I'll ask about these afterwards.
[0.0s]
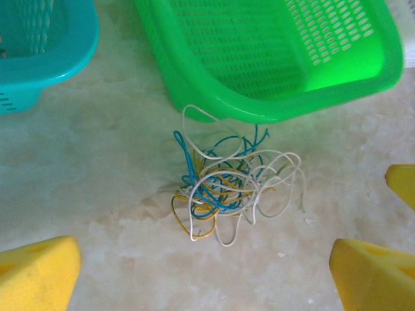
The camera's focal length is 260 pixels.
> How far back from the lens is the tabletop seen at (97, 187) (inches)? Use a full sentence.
The tabletop seen at (97, 187) lies at roughly 7.8 inches from the camera.
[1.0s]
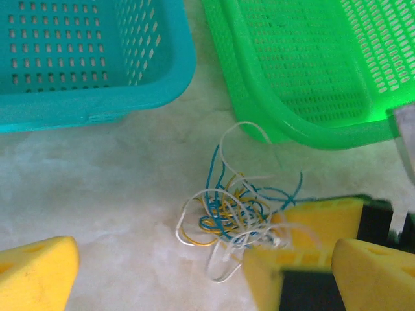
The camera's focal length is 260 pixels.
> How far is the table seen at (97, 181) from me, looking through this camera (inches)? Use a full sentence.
The table seen at (97, 181) has a depth from the camera of 8.4 inches.
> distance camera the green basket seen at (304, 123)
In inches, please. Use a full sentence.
The depth at the green basket seen at (304, 123) is 6.7 inches.
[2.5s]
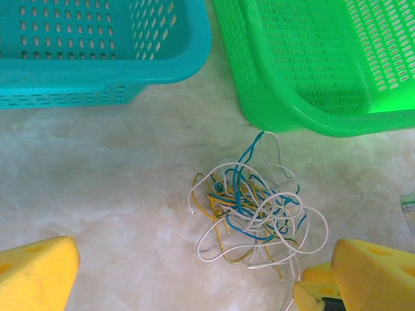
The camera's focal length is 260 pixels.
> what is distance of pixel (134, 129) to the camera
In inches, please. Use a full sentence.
Relative to the camera, pixel (134, 129) sits at a depth of 9.0 inches.
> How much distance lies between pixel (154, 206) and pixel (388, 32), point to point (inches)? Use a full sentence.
In the real scene, pixel (154, 206) and pixel (388, 32) are separated by 13.8 inches, point to point.
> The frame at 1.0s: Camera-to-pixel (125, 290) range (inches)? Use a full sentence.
The image puts pixel (125, 290) at a depth of 7.7 inches.
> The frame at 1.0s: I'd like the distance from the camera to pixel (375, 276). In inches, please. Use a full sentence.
Pixel (375, 276) lies at roughly 2.9 inches from the camera.
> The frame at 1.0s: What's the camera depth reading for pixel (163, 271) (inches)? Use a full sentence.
Relative to the camera, pixel (163, 271) sits at a depth of 8.2 inches.
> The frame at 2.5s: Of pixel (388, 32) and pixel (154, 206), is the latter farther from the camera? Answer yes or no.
No
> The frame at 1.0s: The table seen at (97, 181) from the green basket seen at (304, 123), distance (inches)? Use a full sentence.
The distance separating the table seen at (97, 181) and the green basket seen at (304, 123) is roughly 6.6 inches.
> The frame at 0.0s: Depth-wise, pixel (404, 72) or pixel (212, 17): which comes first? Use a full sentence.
Between pixel (404, 72) and pixel (212, 17), the one closer to the camera is pixel (212, 17).
